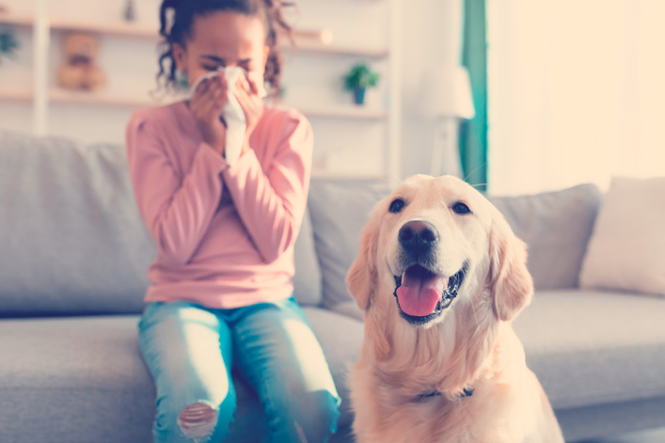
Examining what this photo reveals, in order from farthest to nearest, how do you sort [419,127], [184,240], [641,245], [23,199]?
[419,127]
[641,245]
[23,199]
[184,240]

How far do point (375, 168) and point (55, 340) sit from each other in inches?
152

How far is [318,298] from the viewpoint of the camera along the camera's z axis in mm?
2017

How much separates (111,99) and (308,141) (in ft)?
10.1

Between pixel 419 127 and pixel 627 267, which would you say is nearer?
pixel 627 267

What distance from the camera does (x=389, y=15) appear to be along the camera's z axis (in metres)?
4.75

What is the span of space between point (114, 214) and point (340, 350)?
35.4 inches

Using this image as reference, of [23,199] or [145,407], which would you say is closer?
[145,407]

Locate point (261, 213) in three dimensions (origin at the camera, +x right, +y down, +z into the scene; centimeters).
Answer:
(-17, -2, 140)

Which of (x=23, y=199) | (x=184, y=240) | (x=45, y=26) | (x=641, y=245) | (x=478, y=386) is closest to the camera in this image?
(x=478, y=386)

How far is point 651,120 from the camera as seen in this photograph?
323 cm

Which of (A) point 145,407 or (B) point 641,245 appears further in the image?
(B) point 641,245

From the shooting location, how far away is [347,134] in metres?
5.07

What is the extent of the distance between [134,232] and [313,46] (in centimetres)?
320

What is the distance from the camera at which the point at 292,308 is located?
1419 mm

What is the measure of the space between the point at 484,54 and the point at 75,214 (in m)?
3.92

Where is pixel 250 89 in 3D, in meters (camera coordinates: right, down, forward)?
(-0.21, -0.34, 1.46)

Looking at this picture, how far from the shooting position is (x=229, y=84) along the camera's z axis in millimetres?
1402

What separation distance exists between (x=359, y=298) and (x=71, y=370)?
64 cm

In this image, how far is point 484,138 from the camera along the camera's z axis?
188 inches

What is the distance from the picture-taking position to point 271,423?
1.14 m

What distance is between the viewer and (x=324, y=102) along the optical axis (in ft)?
16.5

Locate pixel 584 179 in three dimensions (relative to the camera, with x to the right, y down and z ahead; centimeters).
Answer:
(168, -28, 374)
